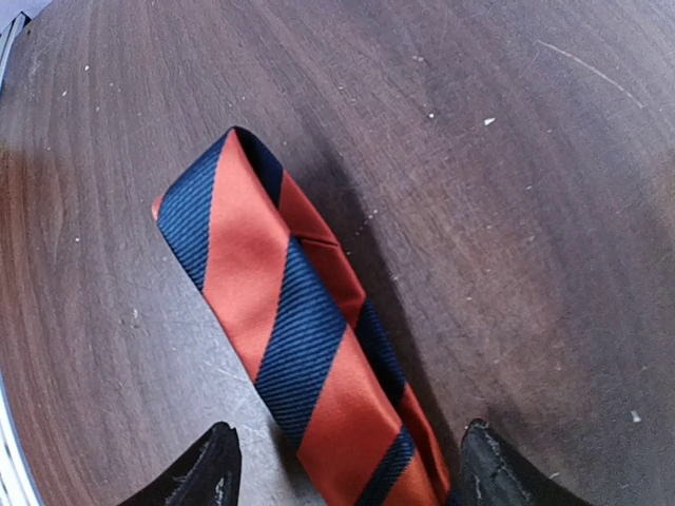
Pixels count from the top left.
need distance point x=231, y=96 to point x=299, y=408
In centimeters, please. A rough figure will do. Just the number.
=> 13
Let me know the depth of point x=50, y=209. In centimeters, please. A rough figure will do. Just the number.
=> 15
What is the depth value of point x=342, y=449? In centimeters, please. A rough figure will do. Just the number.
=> 9
